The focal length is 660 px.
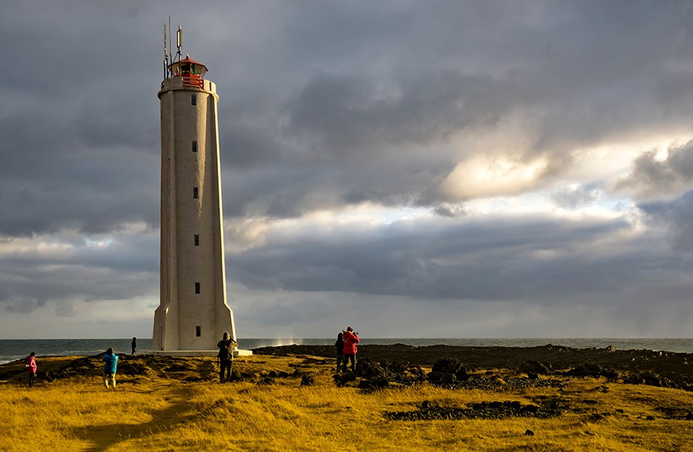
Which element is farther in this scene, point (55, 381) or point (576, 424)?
point (55, 381)

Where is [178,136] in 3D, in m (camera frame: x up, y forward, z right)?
(5.74, 42.01, -10.86)

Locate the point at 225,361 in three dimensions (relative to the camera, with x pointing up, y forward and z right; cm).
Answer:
(-615, 2956, -553)

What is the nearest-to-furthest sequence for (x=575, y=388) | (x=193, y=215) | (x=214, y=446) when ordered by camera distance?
1. (x=214, y=446)
2. (x=575, y=388)
3. (x=193, y=215)

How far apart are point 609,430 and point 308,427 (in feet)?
26.0

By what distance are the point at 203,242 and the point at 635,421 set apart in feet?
94.3

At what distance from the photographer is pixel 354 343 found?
108 ft

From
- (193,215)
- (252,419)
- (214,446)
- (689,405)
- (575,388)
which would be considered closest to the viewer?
(214,446)

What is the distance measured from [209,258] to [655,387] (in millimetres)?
26009

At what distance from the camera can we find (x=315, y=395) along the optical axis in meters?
23.9

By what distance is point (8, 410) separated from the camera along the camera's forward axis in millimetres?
19673

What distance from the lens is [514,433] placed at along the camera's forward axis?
55.6ft

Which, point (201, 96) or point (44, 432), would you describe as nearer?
point (44, 432)

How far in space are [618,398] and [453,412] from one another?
747 cm

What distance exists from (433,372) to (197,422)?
61.2 ft

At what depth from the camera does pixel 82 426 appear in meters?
17.9

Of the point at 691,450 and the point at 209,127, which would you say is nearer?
the point at 691,450

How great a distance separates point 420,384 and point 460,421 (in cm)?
968

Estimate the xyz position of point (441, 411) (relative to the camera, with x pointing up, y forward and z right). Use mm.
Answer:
(-5868, 20733, 2995)

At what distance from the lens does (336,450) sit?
14855 mm

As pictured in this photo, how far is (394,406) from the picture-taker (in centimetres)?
2189

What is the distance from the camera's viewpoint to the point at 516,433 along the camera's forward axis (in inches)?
668

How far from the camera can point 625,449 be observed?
1496 cm
